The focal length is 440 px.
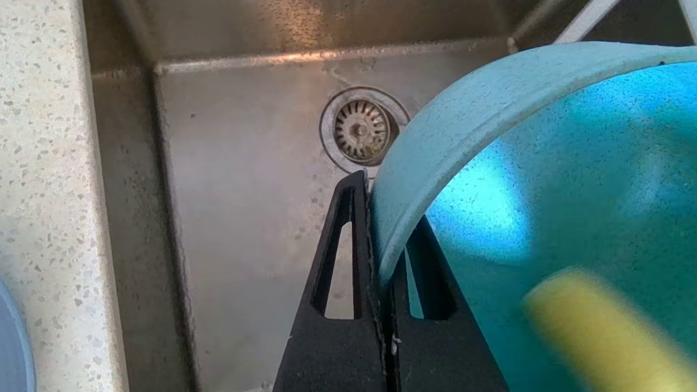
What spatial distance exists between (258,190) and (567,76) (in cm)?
41.0

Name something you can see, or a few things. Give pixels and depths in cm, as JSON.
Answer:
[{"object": "drain strainer", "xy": [362, 128], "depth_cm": 50.9}]

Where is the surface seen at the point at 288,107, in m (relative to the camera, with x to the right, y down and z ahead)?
(-0.066, -0.098, 0.483)

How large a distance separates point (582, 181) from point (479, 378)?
100 millimetres

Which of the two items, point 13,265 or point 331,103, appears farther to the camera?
point 331,103

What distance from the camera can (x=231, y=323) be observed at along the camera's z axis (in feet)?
1.397

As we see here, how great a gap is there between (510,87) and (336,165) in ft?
1.349

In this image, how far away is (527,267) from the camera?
162 millimetres

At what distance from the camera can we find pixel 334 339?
0.079 m

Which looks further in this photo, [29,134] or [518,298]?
[29,134]

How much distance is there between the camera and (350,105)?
1.655 ft

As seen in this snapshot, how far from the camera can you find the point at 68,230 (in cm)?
22.5

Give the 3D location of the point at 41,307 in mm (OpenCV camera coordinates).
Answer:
(-154, 56, 211)

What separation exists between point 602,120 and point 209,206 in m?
0.386

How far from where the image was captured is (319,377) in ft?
0.237

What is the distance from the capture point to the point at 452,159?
84 millimetres

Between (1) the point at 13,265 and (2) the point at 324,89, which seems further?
(2) the point at 324,89

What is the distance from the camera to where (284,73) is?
480 millimetres
